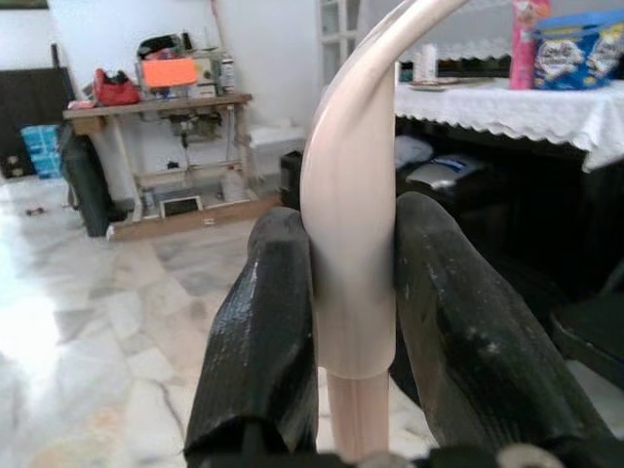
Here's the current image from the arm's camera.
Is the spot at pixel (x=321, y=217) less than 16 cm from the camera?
yes
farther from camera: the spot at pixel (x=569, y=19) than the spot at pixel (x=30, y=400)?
no
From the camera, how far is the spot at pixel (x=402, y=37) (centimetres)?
6.7
